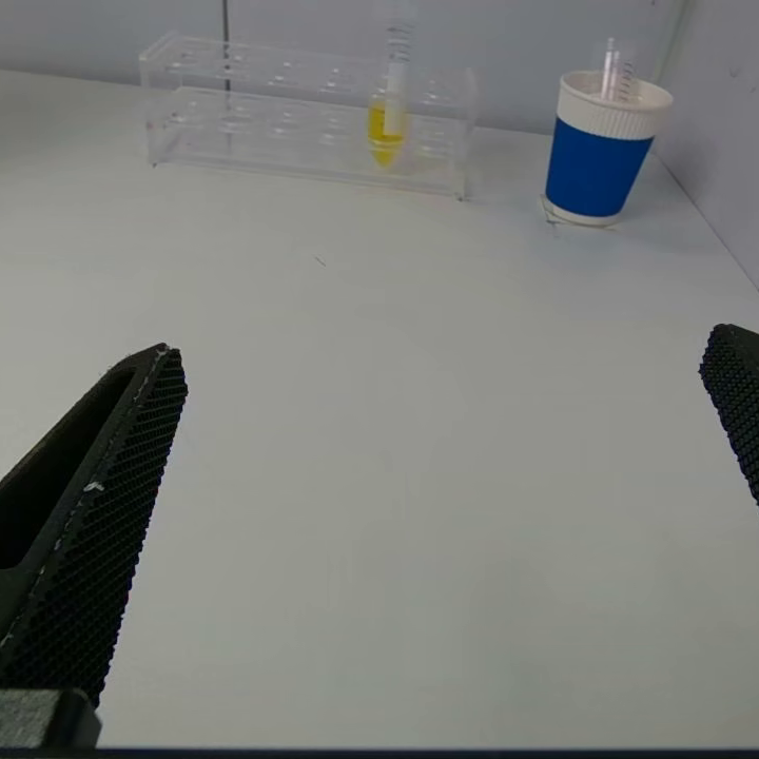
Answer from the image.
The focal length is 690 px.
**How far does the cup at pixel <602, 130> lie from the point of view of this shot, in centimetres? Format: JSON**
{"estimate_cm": 45.7}

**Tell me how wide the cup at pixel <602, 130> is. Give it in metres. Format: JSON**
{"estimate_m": 0.063}

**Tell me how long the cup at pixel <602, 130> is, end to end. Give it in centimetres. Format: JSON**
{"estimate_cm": 8.8}

